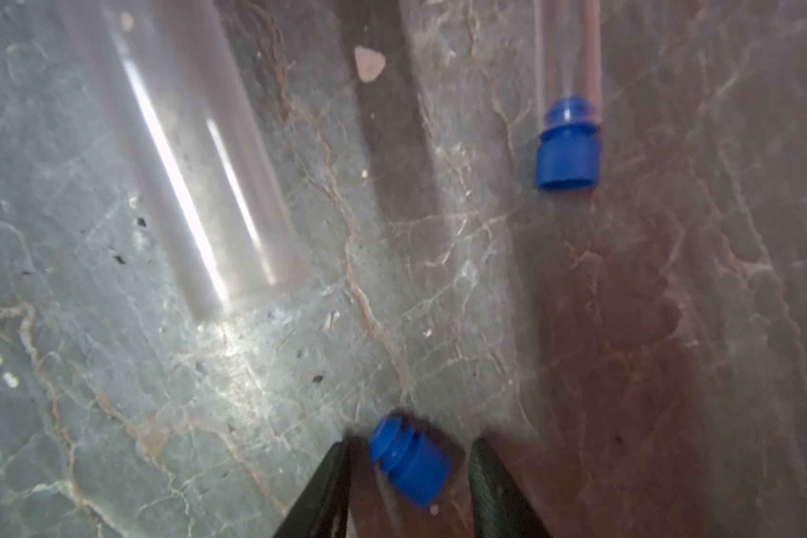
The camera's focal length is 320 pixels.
Distance (the test tube near <568, 26>, the blue stopper near <412, 459>) (mm): 121
the blue stopper near <412, 459> maximum length (mm): 24
camera-to-blue stopper near <412, 459> distance (mm): 87
